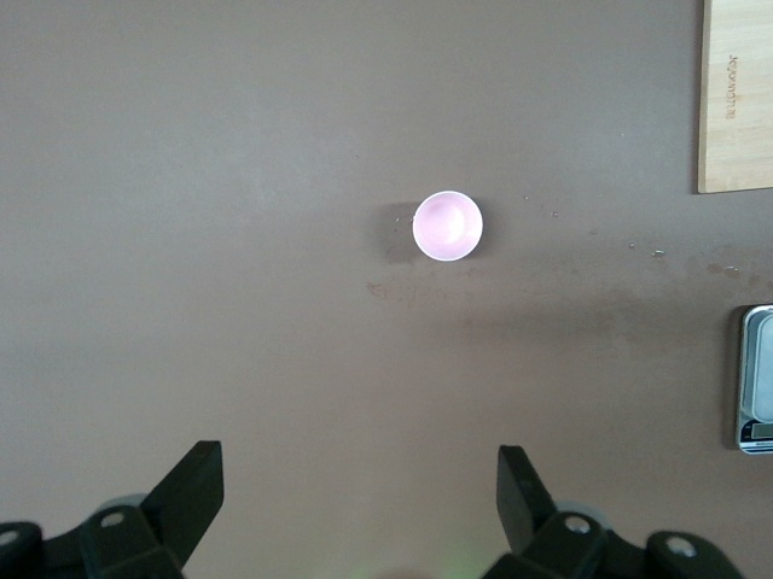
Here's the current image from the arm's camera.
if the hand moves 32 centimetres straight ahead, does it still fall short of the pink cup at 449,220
yes

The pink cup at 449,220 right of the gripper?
yes

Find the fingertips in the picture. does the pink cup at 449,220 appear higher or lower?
higher

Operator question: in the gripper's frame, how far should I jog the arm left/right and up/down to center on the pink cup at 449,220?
8.2 centimetres to the right, 11.7 centimetres up

